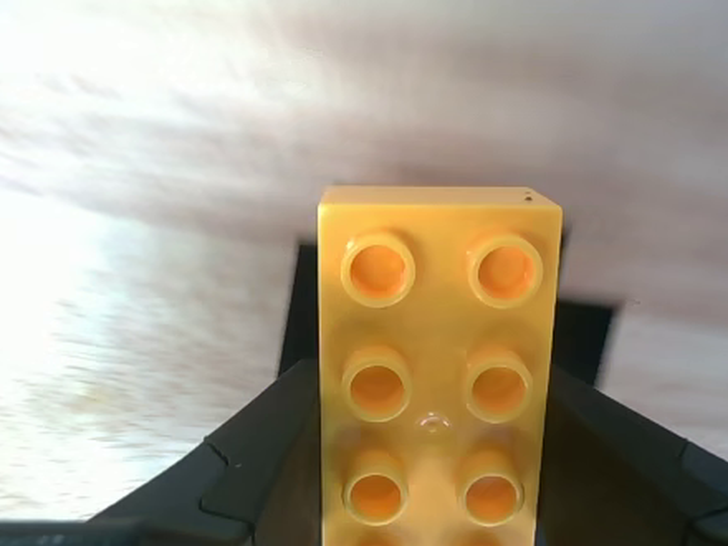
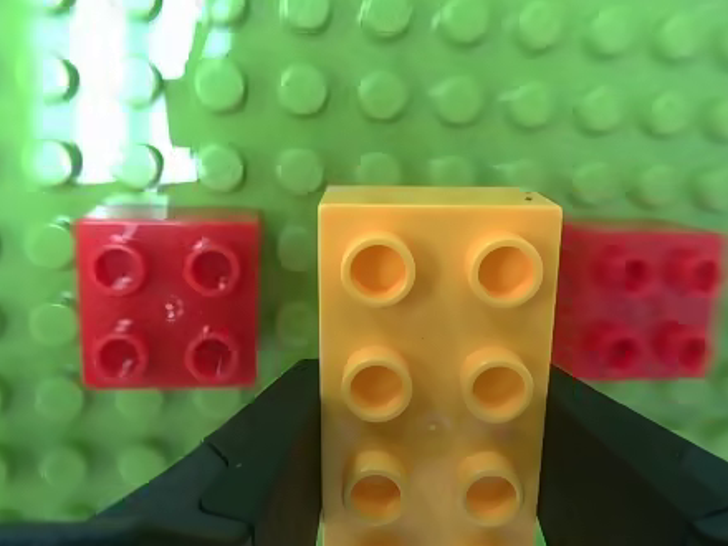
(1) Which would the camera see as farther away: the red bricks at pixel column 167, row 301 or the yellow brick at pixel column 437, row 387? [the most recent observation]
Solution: Depth comparison of the red bricks at pixel column 167, row 301 and the yellow brick at pixel column 437, row 387: the farther is the red bricks.
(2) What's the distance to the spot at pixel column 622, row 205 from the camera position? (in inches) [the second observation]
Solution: The estimated depth of the spot at pixel column 622, row 205 from the camera is 5.9 inches.
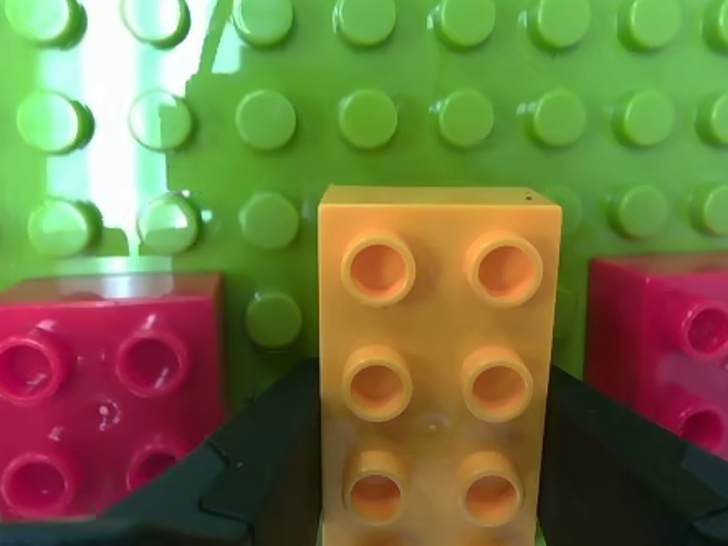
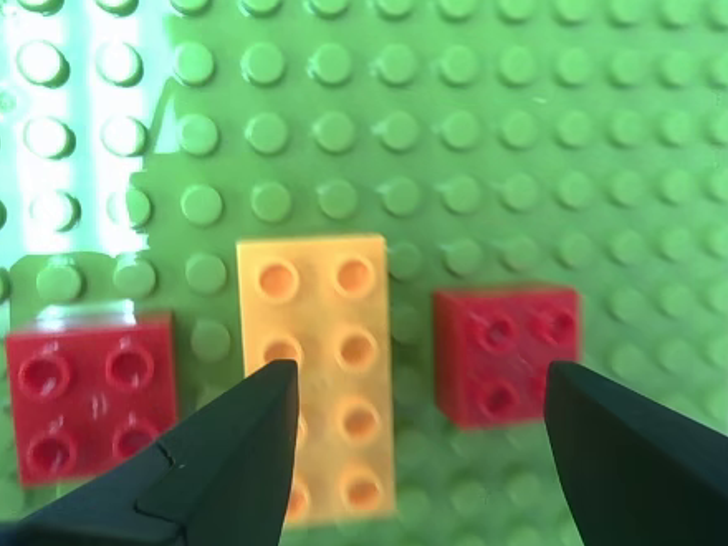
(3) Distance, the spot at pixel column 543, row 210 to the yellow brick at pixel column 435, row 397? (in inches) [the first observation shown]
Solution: The distance separating the spot at pixel column 543, row 210 and the yellow brick at pixel column 435, row 397 is roughly 1.2 inches.
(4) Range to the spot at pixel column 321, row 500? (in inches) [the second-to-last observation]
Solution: The spot at pixel column 321, row 500 appears at a camera distance of 3.7 inches.
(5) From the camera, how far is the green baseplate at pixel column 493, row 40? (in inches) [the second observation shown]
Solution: In camera coordinates, the green baseplate at pixel column 493, row 40 has a depth of 5.4 inches.
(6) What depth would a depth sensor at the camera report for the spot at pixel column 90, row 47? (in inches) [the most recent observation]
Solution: Seen from the camera, the spot at pixel column 90, row 47 lies at a depth of 5.8 inches.
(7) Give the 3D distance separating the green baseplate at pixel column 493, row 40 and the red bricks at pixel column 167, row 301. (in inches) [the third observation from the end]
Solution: From the green baseplate at pixel column 493, row 40 to the red bricks at pixel column 167, row 301 it is 3.4 inches.
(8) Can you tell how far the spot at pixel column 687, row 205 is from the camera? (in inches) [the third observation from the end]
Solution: The camera is separated from the spot at pixel column 687, row 205 by 6.0 inches.
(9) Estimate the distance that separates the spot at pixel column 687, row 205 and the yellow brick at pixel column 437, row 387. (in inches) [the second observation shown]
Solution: The distance from the spot at pixel column 687, row 205 to the yellow brick at pixel column 437, row 387 is 3.7 inches.
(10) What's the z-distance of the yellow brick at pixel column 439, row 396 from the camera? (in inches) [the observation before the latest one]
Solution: Relative to the camera, the yellow brick at pixel column 439, row 396 sits at a depth of 3.7 inches.
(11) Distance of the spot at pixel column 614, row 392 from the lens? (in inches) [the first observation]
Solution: From the lens, the spot at pixel column 614, row 392 is about 5.7 inches away.
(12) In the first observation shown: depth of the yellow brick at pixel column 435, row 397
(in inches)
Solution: The distance from the camera to the yellow brick at pixel column 435, row 397 is 3.7 inches.
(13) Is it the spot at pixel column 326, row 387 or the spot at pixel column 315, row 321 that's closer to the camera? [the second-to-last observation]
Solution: Comparing the spot at pixel column 326, row 387 and the spot at pixel column 315, row 321, the smaller distance from the camera belongs to the spot at pixel column 326, row 387.
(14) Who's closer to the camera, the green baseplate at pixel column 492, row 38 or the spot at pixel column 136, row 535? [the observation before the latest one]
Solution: Between the green baseplate at pixel column 492, row 38 and the spot at pixel column 136, row 535, the lens is nearest to the spot at pixel column 136, row 535.
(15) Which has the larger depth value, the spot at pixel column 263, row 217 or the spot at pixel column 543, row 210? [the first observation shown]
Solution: Measured from the camera, the farther of the spot at pixel column 263, row 217 and the spot at pixel column 543, row 210 is the spot at pixel column 263, row 217.
